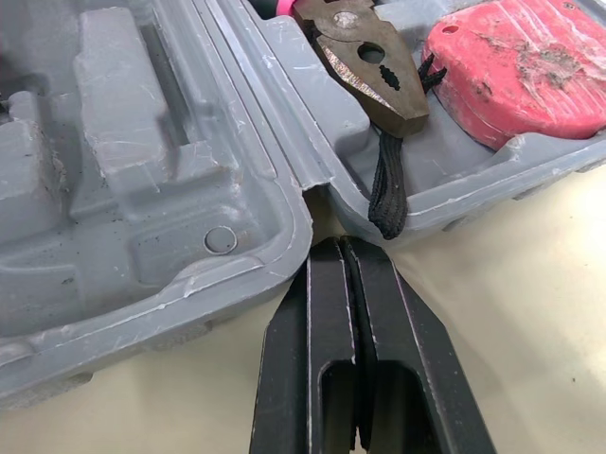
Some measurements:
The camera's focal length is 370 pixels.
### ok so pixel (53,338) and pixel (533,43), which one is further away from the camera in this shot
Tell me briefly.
pixel (533,43)

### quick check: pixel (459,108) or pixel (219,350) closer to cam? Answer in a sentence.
The closer one is pixel (219,350).

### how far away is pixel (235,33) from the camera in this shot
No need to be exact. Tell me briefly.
Roughly 11 cm.

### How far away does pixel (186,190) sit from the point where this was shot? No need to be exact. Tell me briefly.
Around 9 cm.

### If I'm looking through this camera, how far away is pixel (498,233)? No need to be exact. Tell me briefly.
Around 11 cm.

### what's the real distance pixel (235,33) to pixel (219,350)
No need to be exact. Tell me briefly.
Close to 9 cm.

